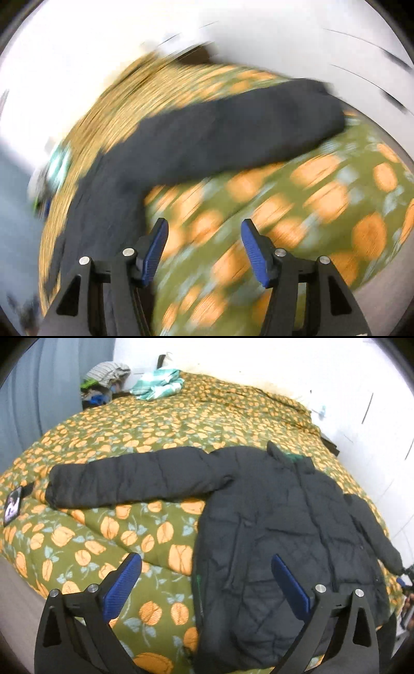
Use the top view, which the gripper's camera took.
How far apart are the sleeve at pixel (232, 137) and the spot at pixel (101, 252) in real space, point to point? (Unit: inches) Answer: 11.8 inches
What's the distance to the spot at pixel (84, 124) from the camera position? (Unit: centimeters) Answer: 118.4 centimeters
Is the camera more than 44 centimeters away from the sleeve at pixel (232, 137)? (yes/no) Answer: No
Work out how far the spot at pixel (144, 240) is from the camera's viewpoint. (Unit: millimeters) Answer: 85 millimeters
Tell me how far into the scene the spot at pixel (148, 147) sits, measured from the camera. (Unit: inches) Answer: 11.9 inches
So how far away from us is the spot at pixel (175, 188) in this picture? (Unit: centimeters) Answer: 25.0 centimeters
